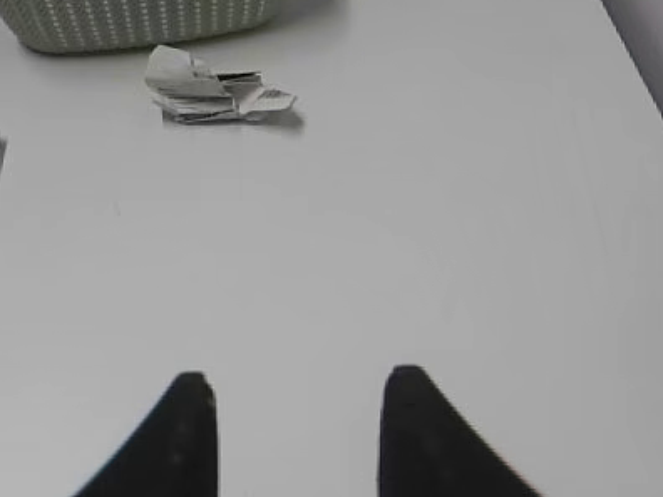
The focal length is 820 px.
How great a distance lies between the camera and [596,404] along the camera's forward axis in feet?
1.265

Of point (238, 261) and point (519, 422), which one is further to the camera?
point (238, 261)

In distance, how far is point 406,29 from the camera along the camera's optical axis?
0.552 metres

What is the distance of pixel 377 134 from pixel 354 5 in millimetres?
125

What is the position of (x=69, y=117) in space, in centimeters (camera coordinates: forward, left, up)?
(48.9, 15.6, 7.8)

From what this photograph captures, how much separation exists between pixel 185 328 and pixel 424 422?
312 mm

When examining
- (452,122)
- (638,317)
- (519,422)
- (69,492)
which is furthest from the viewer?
(452,122)

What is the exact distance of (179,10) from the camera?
0.509 m

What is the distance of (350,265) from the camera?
0.429 metres

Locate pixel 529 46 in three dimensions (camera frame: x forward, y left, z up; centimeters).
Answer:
(54.5, -12.9, 13.2)

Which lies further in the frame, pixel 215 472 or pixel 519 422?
pixel 519 422

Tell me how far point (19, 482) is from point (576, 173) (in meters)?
0.334

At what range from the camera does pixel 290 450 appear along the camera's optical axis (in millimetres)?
364

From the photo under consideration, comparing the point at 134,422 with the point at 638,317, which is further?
the point at 638,317

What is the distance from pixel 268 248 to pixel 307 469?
0.125 metres

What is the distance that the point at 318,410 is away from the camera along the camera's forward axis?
377 millimetres

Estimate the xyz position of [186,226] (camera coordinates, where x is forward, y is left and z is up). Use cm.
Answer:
(44.1, 7.8, 1.2)

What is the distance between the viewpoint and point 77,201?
449mm

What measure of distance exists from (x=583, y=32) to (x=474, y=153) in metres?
0.141

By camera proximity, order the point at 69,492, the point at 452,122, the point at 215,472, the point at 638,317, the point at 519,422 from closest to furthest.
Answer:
the point at 215,472 < the point at 69,492 < the point at 519,422 < the point at 638,317 < the point at 452,122

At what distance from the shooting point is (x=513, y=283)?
0.426 meters

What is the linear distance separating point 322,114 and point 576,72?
16.7 centimetres

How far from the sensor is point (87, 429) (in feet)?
1.201
